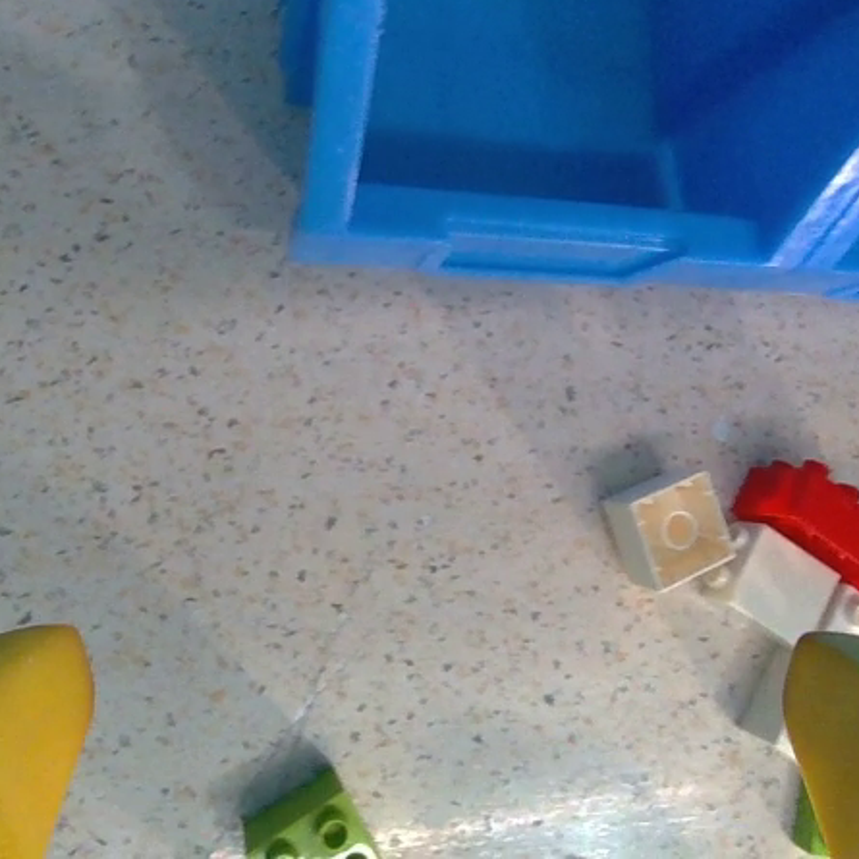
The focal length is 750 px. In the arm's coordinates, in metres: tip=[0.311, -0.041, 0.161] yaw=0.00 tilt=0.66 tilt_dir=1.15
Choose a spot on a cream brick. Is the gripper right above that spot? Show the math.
Cream brick: at (670, 527)
Where the gripper would land: (294, 559)
Gap right in the picture ≈ 0.121 m
Gap up in the picture ≈ 0.010 m
Picture right, in the arm's axes = (cos(yaw), sin(yaw)) = (cos(0.00), sin(0.00)) = (1.000, 0.000)
Picture up, in the arm's axes = (-sin(yaw), cos(yaw)) = (0.000, 1.000)
Move = gap right × picture right + gap up × picture up = 0.121 × (1.000, 0.000) + 0.010 × (0.000, 1.000) = (0.121, 0.010) m
Target = tip + move = (0.311, -0.041) + (0.121, 0.010) = (0.432, -0.031) m
Distance to move = √(0.121² + 0.010²) = 0.121 m
Lined up (within 0.02 m)? 0.121 ≥ 0.02, so no
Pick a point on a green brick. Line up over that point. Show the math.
Green brick: at (311, 825)
Where the gripper would land: (294, 559)
Gap right in the picture ≈ 0.005 m
Gap up in the picture ≈ -0.074 m
Picture right, in the arm's axes = (cos(yaw), sin(yaw)) = (cos(0.00), sin(0.00)) = (1.000, 0.000)
Picture up, in the arm's axes = (-sin(yaw), cos(yaw)) = (0.000, 1.000)
Move = gap right × picture right + gap up × picture up = 0.005 × (1.000, 0.000) + (-0.074) × (0.000, 1.000) = (0.005, -0.074) m
Target = tip + move = (0.311, -0.041) + (0.005, -0.074) = (0.316, -0.115) m
Distance to move = √(0.005² + (-0.074)²) = 0.074 m
Lined up to begin with (within 0.02 m)? 0.074 ≥ 0.02, so no
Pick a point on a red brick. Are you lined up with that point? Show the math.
Red brick: at (829, 533)
Where the gripper would land: (294, 559)
Gap right in the picture ≈ 0.177 m
Gap up in the picture ≈ 0.008 m
Picture right, in the arm's axes = (cos(yaw), sin(yaw)) = (cos(0.00), sin(0.00)) = (1.000, 0.000)
Picture up, in the arm's axes = (-sin(yaw), cos(yaw)) = (0.000, 1.000)
Move = gap right × picture right + gap up × picture up = 0.177 × (1.000, 0.000) + 0.008 × (0.000, 1.000) = (0.177, 0.008) m
Target = tip + move = (0.311, -0.041) + (0.177, 0.008) = (0.488, -0.033) m
Distance to move = √(0.177² + 0.008²) = 0.177 m
Lined up (within 0.02 m)? 0.177 ≥ 0.02, so no
